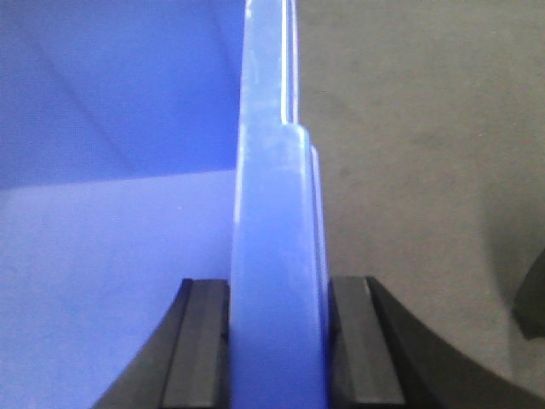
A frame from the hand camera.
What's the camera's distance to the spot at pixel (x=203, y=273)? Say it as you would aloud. Twenty-nine centimetres
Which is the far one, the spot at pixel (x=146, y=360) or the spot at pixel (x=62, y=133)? The spot at pixel (x=62, y=133)
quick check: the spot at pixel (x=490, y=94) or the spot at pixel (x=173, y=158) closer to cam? The spot at pixel (x=173, y=158)
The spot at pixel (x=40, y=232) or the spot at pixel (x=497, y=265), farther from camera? The spot at pixel (x=497, y=265)
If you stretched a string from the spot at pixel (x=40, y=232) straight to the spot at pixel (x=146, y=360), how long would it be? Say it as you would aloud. Twenty-nine centimetres
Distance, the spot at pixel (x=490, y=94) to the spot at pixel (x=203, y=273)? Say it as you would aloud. Fifty-four centimetres
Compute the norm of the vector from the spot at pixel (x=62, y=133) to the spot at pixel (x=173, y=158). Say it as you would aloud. Eight centimetres
